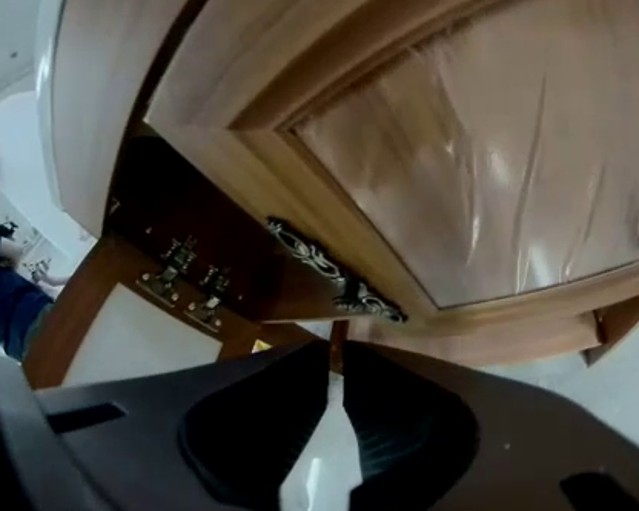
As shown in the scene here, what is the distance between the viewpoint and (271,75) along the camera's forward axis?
0.206 ft

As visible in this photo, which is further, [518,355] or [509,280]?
[518,355]

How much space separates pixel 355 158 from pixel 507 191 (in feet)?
0.235

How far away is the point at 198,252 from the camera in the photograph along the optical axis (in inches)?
14.04

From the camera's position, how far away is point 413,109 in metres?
0.070

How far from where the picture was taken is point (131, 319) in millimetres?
257

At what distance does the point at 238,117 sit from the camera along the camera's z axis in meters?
0.078

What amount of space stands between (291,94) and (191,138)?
51 millimetres

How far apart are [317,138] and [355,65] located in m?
0.033

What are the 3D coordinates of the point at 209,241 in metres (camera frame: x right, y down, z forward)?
(-0.185, -0.021, 0.377)

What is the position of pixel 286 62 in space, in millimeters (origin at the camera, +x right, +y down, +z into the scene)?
(-11, -60, 58)

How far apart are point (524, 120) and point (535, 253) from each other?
0.088 metres

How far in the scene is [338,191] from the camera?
0.342 feet

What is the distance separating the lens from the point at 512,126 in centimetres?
6.2

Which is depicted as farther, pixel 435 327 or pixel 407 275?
pixel 435 327

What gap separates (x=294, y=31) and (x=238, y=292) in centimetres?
39.2

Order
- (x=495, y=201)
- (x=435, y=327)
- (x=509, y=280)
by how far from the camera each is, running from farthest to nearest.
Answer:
(x=435, y=327)
(x=509, y=280)
(x=495, y=201)

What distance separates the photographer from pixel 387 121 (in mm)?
76

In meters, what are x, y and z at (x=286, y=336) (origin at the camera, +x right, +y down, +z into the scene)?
(-0.065, 0.160, 0.450)

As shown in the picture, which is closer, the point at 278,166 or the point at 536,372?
the point at 278,166

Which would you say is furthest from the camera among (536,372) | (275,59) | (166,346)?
(536,372)

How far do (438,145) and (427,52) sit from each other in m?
0.035

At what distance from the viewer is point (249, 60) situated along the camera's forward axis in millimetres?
59
